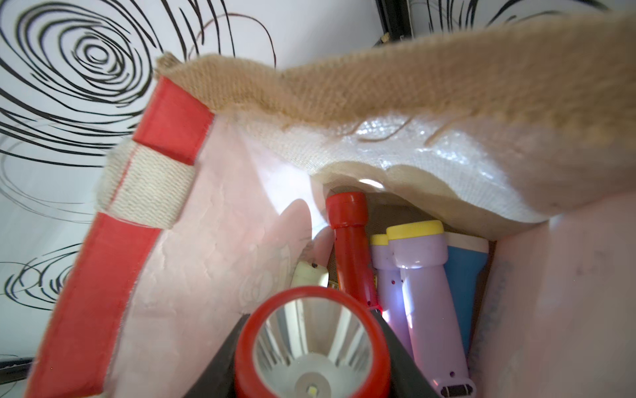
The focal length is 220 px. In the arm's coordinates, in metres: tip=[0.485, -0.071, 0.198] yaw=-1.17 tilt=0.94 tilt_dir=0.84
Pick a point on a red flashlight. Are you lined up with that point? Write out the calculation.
Red flashlight: pixel (347, 213)
Going straight down, the gripper lands at: (312, 325)
Error right in the image ≈ -0.026 m, ignoring height (the point only appears right of the landing spot because of the viewpoint)
Error up in the image ≈ 0.082 m
Image right, in the arm's axes = (cos(yaw), sin(yaw)) = (cos(-1.17), sin(-1.17)) = (0.390, -0.921)
Image up, in the arm's axes = (-sin(yaw), cos(yaw)) = (0.921, 0.390)
Move = error right · image right + error up · image up = -0.026 · (0.390, -0.921) + 0.082 · (0.921, 0.390) = (0.065, 0.056) m
New position = tip + move = (0.485, -0.071) + (0.065, 0.056) = (0.550, -0.015) m
Length of the move = √(0.065² + 0.056²) = 0.086 m
Lined up (within 0.02 m)? 0.086 ≥ 0.02, so no
